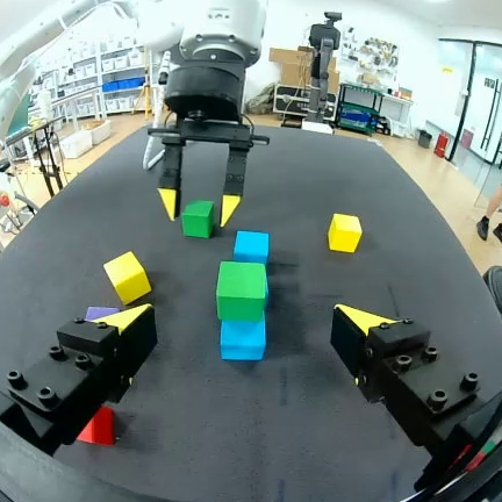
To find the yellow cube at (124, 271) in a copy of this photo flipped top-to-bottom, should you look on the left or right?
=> left
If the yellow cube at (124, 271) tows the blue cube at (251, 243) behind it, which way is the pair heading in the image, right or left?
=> left
